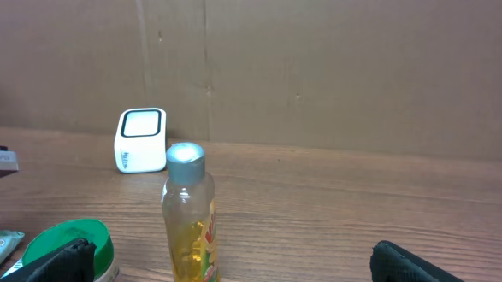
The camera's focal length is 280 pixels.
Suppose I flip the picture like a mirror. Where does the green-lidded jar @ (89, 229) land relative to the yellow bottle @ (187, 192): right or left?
right
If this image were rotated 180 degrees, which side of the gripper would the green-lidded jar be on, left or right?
right
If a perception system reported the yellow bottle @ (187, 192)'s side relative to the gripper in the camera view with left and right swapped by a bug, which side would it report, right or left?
right
